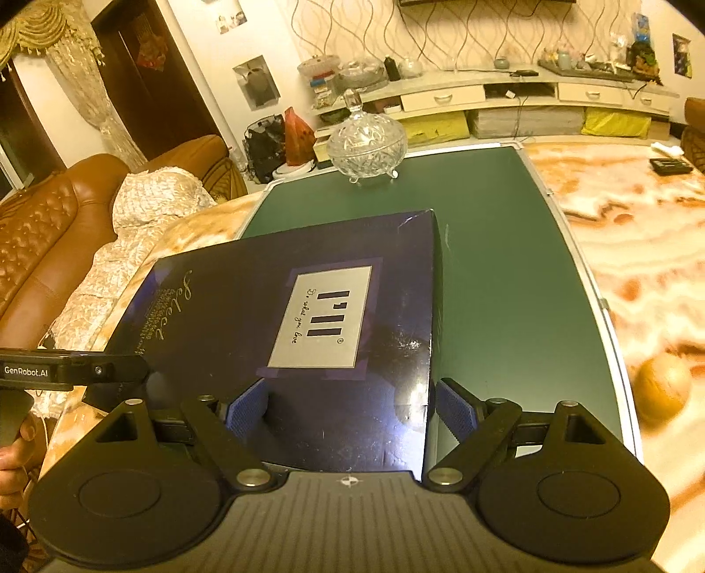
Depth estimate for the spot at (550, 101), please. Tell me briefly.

From the viewpoint of this photo, the spot at (550, 101) is 132.7 cm away.

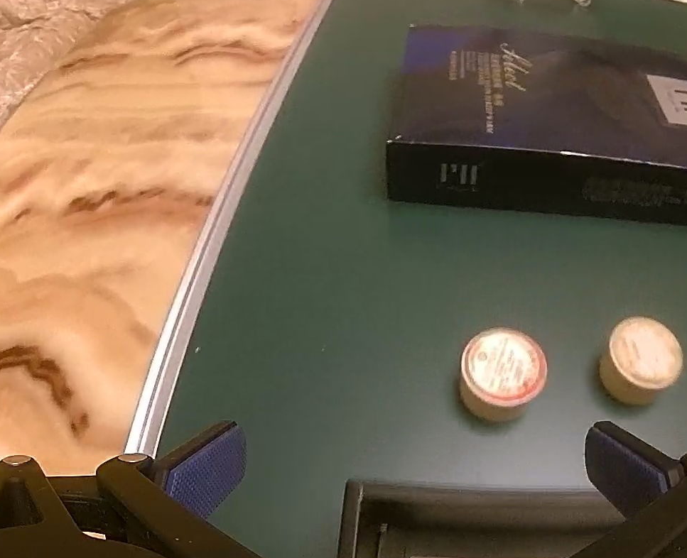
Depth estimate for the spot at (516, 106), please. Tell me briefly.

From the viewpoint of this photo, the spot at (516, 106) is 31.7 cm away.

